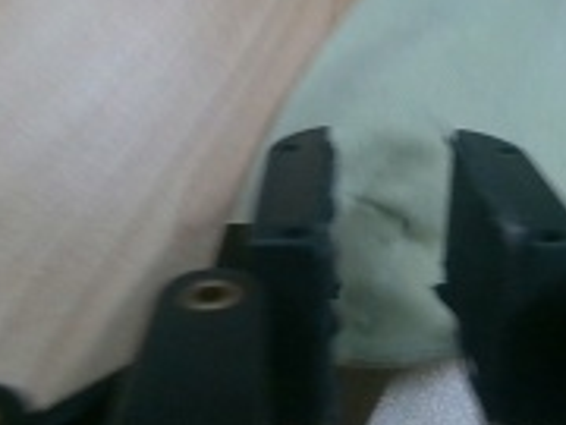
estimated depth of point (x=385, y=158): 10.9 centimetres.
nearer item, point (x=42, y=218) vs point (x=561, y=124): Point (x=42, y=218).
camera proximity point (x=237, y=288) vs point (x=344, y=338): Point (x=237, y=288).
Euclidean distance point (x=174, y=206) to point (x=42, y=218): 2.2 centimetres.
